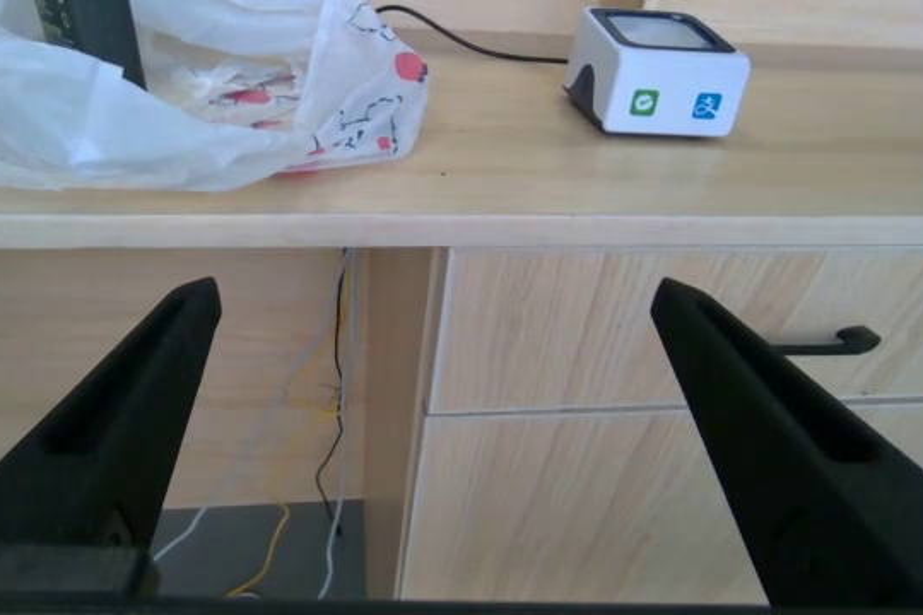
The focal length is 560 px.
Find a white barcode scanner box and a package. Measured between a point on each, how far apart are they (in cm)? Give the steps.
White barcode scanner box: at (657, 79), depth ≈ 37.7 cm
Package: at (288, 82), depth ≈ 38.2 cm
Gap in the image plane ≈ 25.3 cm
Depth gap = 38.2 - 37.7 = 0.5 cm
Straight-line distance = √(gap in the image plane² + depth gap²) = √(25.3² + 0.5²) = 25.3 cm
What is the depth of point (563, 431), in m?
0.411
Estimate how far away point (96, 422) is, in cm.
8.7
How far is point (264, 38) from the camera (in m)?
0.438
